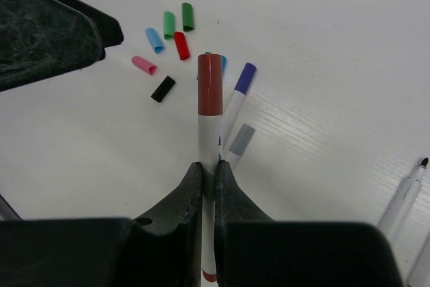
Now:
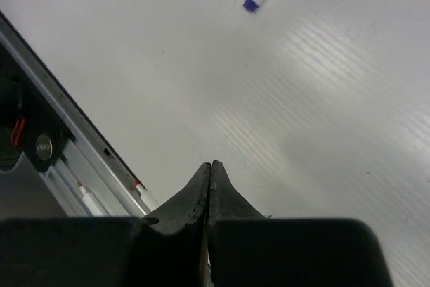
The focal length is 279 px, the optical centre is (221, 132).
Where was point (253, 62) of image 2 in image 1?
hidden
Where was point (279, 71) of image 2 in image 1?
hidden
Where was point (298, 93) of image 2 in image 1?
hidden
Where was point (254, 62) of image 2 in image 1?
hidden
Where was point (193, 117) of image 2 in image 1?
hidden
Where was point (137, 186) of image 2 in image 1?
out of view
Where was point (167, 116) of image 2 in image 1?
hidden
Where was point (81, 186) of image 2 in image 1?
out of view
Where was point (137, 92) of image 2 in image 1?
hidden
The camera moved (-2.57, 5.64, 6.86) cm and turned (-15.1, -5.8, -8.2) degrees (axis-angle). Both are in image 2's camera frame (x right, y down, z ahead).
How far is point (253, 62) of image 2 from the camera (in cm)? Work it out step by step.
Match in image 1: hidden, so can't triangulate
Depth ~ 21.8 cm
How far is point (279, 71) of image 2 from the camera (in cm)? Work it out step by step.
Match in image 1: hidden, so can't triangulate
Depth ~ 20.9 cm
